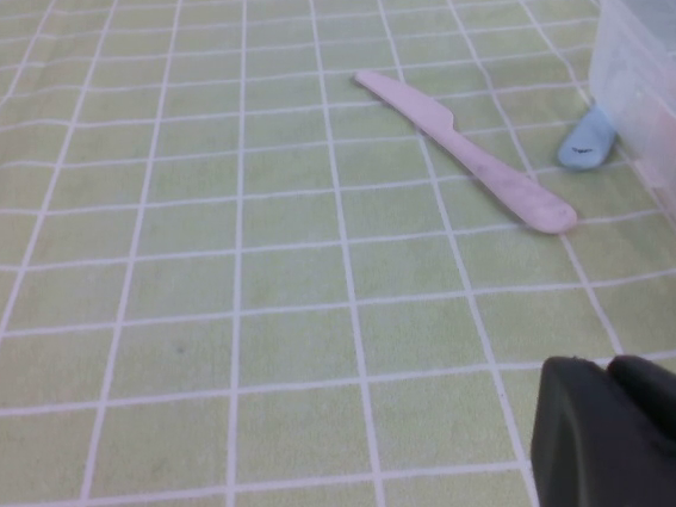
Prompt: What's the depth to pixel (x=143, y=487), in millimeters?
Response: 260 mm.

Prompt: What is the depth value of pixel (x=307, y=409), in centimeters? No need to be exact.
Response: 28 cm.

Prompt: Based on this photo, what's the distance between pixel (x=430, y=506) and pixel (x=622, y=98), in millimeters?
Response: 249 mm.

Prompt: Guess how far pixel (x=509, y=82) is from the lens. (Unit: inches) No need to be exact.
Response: 18 in.

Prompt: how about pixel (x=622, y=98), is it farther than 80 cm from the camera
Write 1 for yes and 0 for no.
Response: 0

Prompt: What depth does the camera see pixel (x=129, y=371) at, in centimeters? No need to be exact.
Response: 30 cm.

